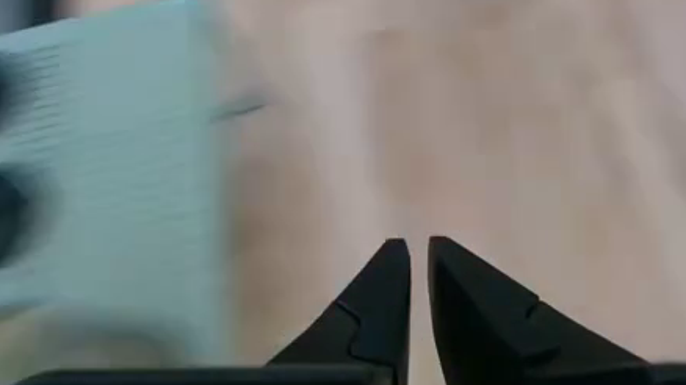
How far is the surface at [334, 238] from me, looking through this camera, in millimetres? Just the number.
422
how far away is the surface at [469, 135] from the surface at [194, 50]
I need it in millimetres. Just the number.
230
Tell me how far into the scene the surface at [166, 113] sits, measured from the camera. I need it in millimetres. Just the number.
330
Quick check: how far is the surface at [32, 68] from the surface at [144, 130], in millimetres? Just the number.
113
Less than 200 millimeters from the camera: is that where the surface at [276, 318] is?
No.
Which has the larger depth value, the surface at [469, 135] or the surface at [144, 130]?
surface at [469, 135]
What depth does the camera see the surface at [194, 50] at, in millimetres? Just the number.
342
